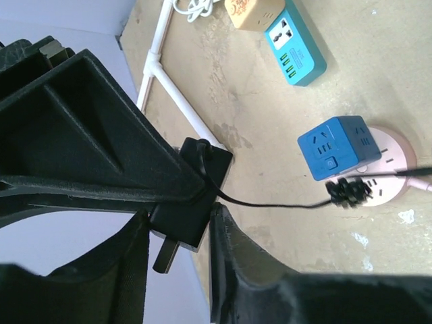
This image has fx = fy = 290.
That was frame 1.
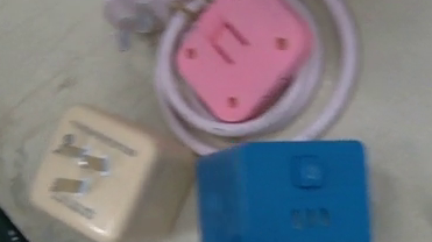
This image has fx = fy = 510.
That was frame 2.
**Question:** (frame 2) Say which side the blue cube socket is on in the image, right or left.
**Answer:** Right

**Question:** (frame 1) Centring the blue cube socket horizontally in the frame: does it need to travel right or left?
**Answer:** Left

